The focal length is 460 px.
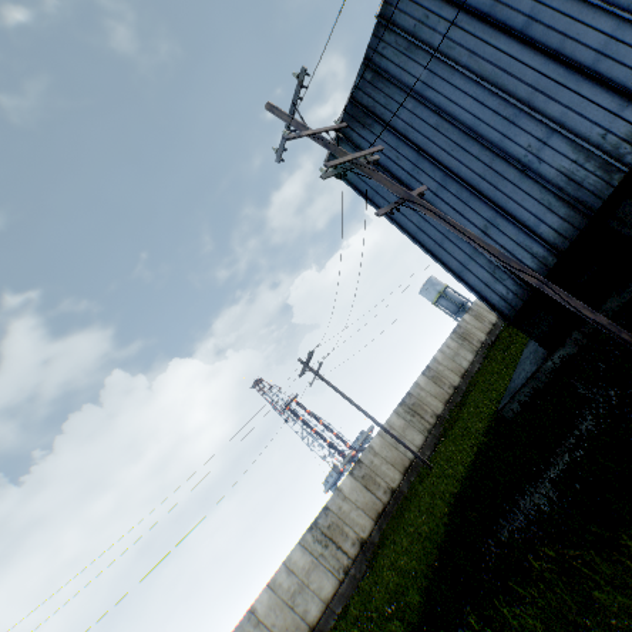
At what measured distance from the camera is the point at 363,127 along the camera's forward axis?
1630 cm

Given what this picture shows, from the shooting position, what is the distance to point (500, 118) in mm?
12434

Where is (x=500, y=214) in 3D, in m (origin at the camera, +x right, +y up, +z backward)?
(5.80, 3.21, -13.40)

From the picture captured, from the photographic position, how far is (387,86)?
15.0 metres

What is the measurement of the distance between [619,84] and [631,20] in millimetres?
1434

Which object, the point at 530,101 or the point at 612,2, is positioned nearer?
the point at 612,2

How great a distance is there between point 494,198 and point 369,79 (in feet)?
21.1

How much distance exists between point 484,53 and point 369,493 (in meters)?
24.2

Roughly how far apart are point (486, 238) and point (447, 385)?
947 inches

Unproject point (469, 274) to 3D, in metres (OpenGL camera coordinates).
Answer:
(5.26, 1.47, -14.92)

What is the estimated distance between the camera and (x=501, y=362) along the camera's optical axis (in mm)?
26019

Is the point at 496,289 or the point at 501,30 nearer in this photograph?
the point at 501,30

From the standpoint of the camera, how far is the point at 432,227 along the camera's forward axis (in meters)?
15.4

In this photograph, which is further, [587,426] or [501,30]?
[501,30]

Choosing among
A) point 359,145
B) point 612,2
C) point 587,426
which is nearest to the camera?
point 587,426

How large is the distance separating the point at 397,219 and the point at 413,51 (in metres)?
5.72

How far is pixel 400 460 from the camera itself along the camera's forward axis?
30319mm

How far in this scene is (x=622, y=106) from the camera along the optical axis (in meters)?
10.1

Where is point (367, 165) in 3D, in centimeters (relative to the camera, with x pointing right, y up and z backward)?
(114, 324, -937)

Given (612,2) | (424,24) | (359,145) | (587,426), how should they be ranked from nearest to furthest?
(587,426) → (612,2) → (424,24) → (359,145)

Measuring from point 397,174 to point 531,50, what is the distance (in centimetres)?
587

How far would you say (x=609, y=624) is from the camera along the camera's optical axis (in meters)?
5.23

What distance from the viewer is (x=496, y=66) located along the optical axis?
1203 cm
